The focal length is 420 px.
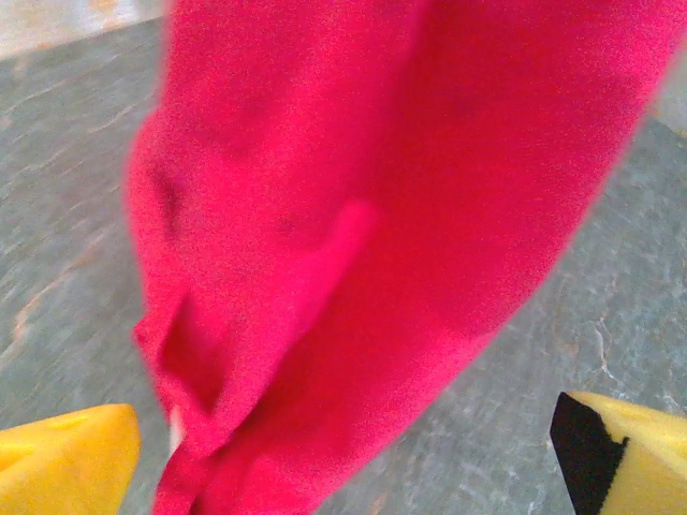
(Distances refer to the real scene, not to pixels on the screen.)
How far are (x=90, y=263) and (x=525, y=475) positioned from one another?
1.104 feet

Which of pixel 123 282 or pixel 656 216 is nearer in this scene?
pixel 123 282

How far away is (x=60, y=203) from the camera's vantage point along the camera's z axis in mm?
331

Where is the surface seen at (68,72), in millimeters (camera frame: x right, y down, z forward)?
(-262, -181, 406)

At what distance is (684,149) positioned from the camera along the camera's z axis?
1.568ft

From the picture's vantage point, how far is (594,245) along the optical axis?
0.384m

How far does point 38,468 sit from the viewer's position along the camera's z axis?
0.214 ft

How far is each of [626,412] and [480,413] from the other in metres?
0.228

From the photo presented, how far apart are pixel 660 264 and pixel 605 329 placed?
0.105 m

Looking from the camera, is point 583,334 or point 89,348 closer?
point 89,348

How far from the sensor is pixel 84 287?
29.9cm

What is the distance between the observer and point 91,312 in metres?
0.290

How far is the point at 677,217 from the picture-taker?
0.419 meters

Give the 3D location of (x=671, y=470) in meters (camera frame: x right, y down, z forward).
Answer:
(0.049, 0.031, 0.062)

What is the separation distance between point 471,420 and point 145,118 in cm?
37.5

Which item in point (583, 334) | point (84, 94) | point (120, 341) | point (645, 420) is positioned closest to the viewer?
point (645, 420)

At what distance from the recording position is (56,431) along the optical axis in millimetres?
77

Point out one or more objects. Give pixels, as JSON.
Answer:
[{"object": "t-shirt", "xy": [354, 215]}]
